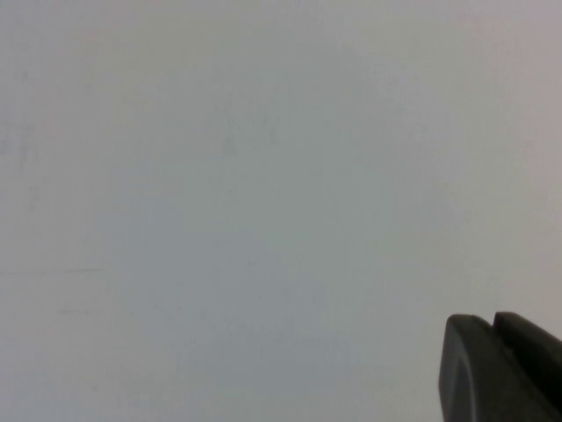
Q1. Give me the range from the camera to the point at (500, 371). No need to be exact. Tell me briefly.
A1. I'd say 9 cm.

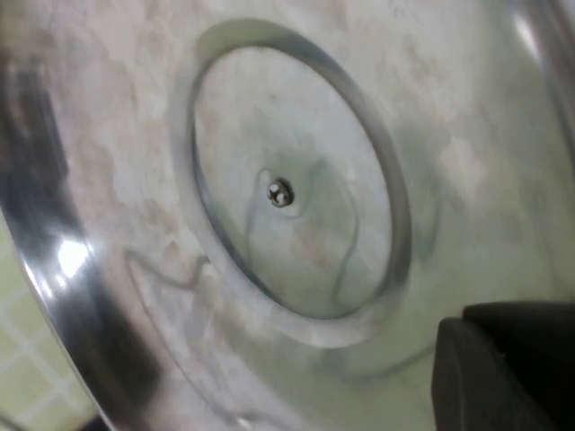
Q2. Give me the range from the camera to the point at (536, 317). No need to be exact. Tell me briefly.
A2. I'd say 10 cm.

